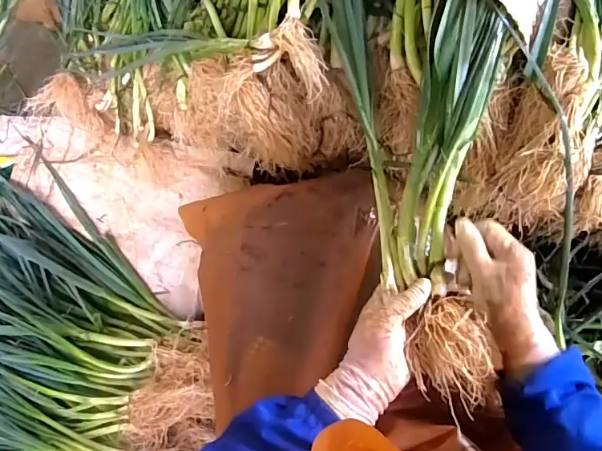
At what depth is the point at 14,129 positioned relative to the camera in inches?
42.54

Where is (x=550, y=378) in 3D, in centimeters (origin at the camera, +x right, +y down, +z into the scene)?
(22.8, 13.8, 39.4)

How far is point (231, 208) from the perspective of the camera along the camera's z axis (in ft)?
1.957

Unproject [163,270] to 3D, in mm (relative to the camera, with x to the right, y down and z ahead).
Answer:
(-265, 83, 920)

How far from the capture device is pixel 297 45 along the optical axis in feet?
1.669

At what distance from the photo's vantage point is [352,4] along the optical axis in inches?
20.50

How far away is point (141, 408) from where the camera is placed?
2.409 ft

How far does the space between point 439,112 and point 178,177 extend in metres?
0.578

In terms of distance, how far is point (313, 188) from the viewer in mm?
571

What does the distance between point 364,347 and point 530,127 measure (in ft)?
1.036

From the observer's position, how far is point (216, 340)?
57.0 centimetres

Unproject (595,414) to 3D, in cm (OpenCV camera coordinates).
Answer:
(27.8, 17.5, 37.9)

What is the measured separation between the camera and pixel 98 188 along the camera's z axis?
96.8 cm

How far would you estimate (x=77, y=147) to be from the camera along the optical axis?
998 mm

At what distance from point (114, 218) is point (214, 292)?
45.5 centimetres
